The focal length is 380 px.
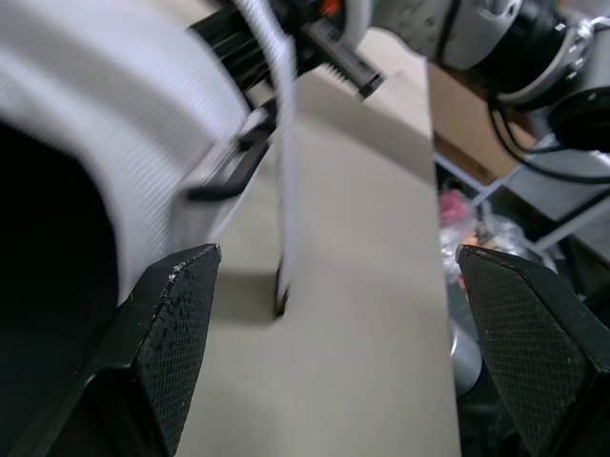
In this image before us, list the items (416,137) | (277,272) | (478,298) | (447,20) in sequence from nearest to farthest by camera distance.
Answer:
(478,298) → (277,272) → (447,20) → (416,137)

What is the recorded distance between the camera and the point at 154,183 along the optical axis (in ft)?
0.281

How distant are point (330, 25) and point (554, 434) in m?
0.168

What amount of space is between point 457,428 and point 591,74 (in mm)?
231

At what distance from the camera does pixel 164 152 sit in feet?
0.296

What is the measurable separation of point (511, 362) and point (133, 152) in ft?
0.304

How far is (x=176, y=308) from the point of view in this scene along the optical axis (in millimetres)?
72

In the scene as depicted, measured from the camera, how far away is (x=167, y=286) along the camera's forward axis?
69 mm

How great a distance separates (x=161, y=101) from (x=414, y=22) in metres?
0.196

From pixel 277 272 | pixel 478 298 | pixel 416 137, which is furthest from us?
pixel 416 137

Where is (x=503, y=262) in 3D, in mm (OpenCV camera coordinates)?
(43, 7, 81)

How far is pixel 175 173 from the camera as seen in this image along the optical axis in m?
0.091

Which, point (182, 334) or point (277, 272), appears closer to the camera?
point (182, 334)

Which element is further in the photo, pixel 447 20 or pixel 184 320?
pixel 447 20

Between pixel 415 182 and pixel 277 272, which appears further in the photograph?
pixel 415 182

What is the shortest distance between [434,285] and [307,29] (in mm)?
140

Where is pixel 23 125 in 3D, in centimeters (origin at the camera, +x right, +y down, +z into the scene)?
(-5.7, -2.1, 7.5)

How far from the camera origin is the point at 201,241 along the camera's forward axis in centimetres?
11.0

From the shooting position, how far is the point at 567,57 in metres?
0.229

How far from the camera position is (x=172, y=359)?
0.227 ft

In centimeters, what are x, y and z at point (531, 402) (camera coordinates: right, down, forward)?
(4.3, 3.3, 7.0)

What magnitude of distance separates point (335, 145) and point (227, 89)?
0.405 ft

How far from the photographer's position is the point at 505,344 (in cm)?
7.9
